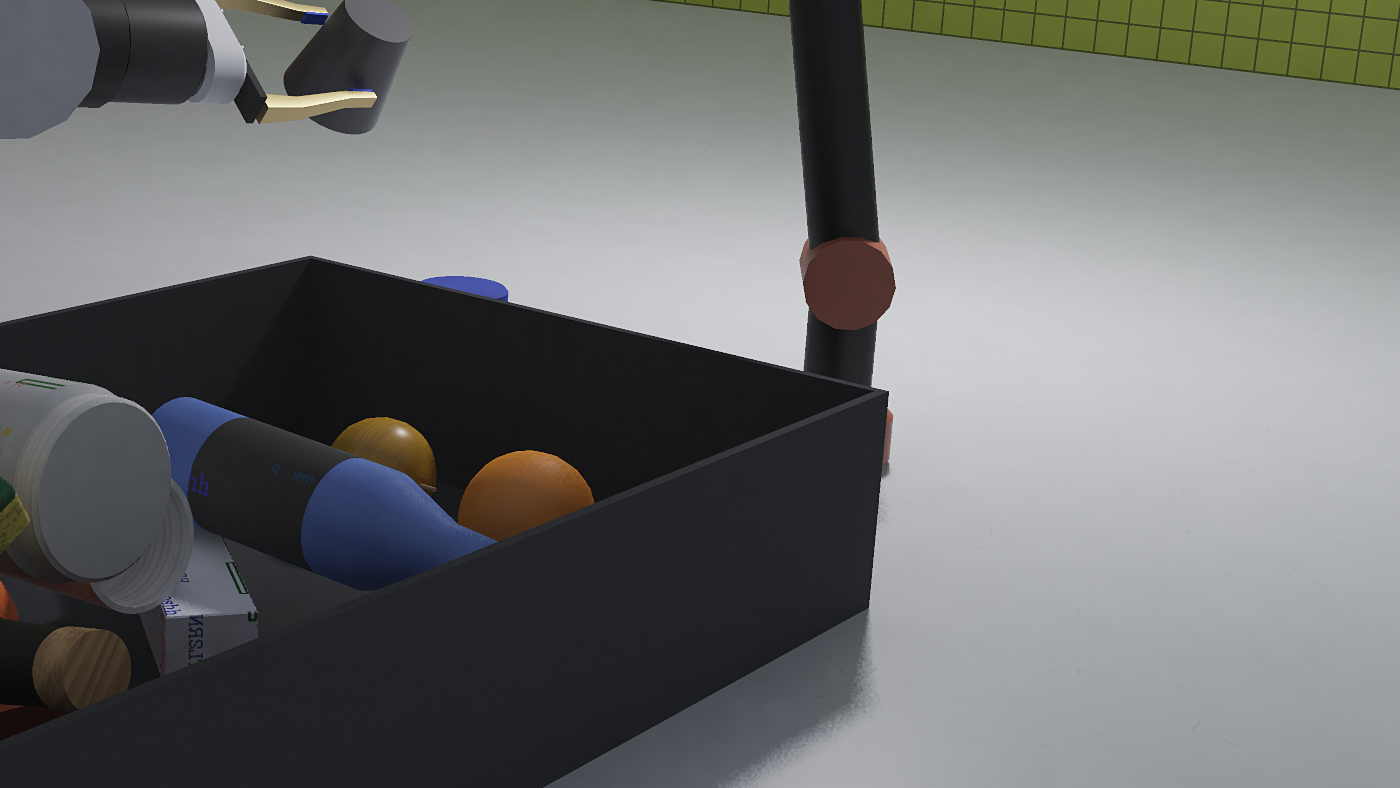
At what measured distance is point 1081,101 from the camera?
307.1 centimetres

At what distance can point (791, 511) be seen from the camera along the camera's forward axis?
3.767 ft

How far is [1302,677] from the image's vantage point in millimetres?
1190

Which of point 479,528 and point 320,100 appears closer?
point 479,528

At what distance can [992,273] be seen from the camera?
2044mm

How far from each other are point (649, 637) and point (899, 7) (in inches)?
107.30

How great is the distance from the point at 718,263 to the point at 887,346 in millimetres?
276

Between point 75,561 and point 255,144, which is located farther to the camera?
point 255,144

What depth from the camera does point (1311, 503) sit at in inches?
57.91

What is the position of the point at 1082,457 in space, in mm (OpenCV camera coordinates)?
(251, 42, 1533)

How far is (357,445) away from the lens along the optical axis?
1270 mm

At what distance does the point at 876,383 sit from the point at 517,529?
1.775 feet

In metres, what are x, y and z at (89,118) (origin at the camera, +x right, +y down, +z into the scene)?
(-0.644, -0.291, 2.469)

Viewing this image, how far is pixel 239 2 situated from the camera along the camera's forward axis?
1.572 meters

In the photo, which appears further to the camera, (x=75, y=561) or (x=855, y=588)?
(x=855, y=588)

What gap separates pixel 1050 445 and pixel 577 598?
624 millimetres

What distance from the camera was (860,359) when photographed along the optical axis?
1.458m

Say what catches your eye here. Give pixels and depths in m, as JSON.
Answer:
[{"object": "cup", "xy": [352, 60], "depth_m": 1.570}]
